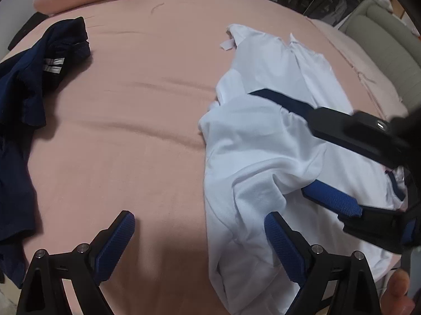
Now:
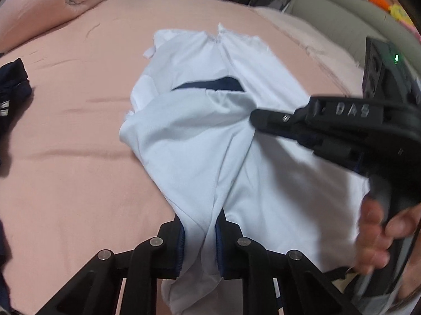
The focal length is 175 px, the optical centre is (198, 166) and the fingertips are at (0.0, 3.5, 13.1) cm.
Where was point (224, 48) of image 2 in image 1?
[296, 60]
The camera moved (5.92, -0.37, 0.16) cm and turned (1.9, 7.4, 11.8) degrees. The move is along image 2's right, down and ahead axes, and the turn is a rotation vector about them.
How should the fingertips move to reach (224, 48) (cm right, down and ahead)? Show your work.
Same point in image 1: (296, 60)
Lens distortion: too large to triangulate
Estimated depth ~ 24.2 cm
Right of the camera ~ 4.4 cm
Down from the camera ~ -19.8 cm
From the fingertips = (right, down, depth) - fingertips = (4.4, -19.8, 24.2) - (0.0, 3.5, 13.1) = (4.4, -23.3, 11.1) cm
Between the fingers? no
